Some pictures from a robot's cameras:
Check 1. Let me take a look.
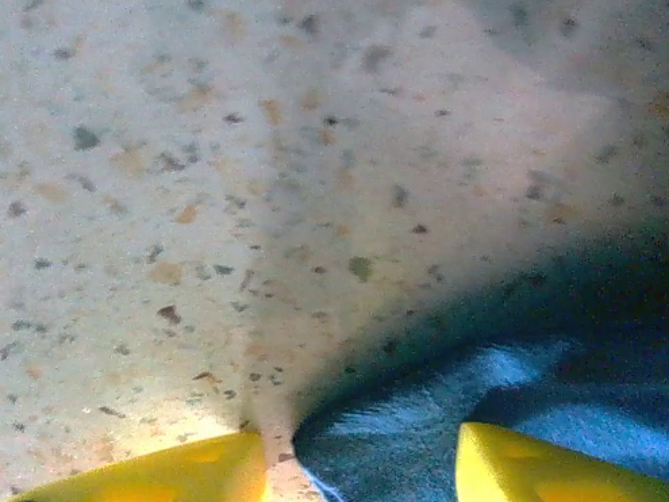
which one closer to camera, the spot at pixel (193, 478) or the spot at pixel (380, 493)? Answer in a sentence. I'd say the spot at pixel (193, 478).
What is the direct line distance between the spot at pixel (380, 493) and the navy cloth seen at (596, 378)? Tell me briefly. Roughly 4.4 centimeters in a straight line.
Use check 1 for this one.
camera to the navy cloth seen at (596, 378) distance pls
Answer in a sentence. That's 7.9 centimeters.
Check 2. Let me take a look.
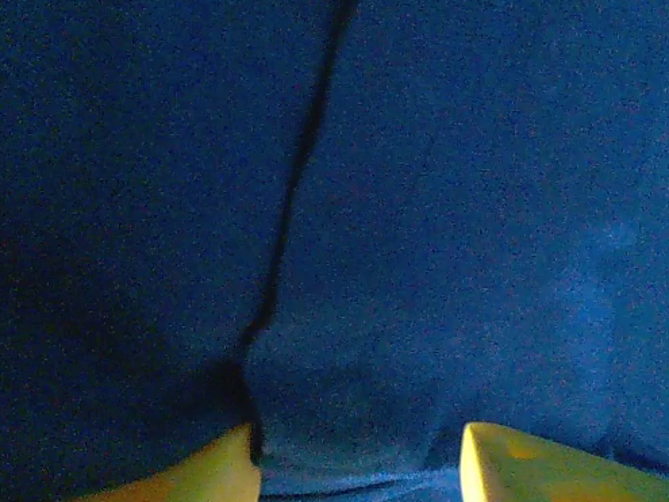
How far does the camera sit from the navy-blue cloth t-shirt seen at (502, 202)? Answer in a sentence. The depth is 9.1 centimeters.
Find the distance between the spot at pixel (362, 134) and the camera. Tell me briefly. Estimated at 7.2 centimeters.
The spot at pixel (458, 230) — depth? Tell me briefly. 8.9 centimeters from the camera.
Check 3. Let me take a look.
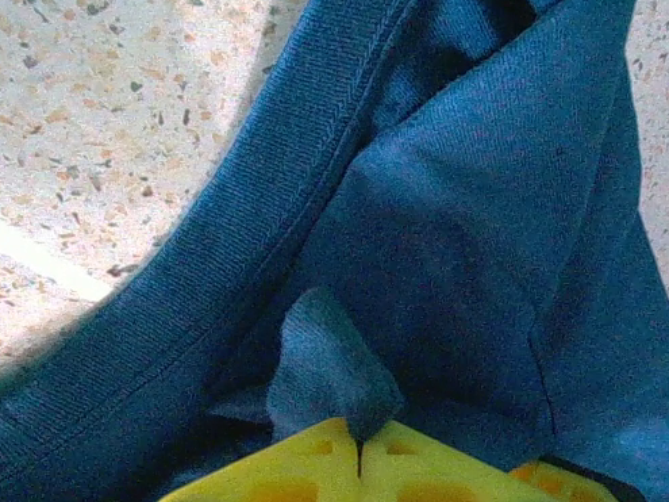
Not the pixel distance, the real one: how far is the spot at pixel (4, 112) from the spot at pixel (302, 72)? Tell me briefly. Close to 5.7 centimeters.
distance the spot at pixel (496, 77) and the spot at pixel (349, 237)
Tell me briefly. Estimated: 5.2 centimeters.
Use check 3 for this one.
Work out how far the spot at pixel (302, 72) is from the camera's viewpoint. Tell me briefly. Somewhere near 11.2 centimeters.
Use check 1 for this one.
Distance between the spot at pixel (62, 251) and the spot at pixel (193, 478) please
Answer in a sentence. They're about 3.4 centimeters apart.
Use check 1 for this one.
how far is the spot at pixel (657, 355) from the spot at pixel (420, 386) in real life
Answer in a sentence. It comes to 3.6 centimeters.
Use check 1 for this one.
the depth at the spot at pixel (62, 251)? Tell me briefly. Roughly 6.8 centimeters from the viewpoint.
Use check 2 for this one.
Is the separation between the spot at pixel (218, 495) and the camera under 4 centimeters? No
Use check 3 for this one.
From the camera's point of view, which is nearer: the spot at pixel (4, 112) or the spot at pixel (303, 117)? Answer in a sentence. The spot at pixel (4, 112) is the nearer one.
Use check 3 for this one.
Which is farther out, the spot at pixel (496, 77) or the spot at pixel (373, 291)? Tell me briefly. Looks like the spot at pixel (373, 291).
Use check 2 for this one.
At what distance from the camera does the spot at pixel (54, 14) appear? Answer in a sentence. I'd estimate 5.3 centimeters.
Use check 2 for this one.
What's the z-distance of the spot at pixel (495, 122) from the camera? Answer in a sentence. It's about 8.2 centimeters away.
